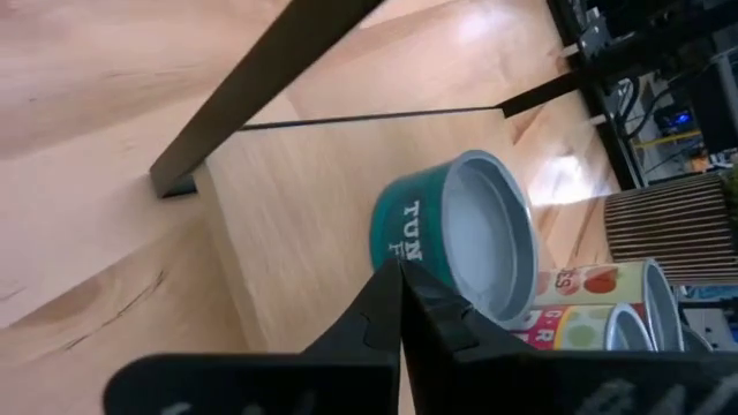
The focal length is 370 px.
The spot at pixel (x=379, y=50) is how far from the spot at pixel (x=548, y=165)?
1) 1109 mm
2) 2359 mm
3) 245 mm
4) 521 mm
3

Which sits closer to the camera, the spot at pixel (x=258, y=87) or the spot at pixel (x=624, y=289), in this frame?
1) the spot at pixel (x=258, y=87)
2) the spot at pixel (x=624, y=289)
1

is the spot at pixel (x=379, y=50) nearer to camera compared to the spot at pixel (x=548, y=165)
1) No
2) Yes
2

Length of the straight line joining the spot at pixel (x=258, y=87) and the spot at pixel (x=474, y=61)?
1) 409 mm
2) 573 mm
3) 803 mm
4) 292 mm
4

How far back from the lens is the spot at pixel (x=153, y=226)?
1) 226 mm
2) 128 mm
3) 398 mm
2

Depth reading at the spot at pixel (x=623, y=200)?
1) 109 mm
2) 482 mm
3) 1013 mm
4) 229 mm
2

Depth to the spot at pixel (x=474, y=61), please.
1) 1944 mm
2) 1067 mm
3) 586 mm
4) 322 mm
4

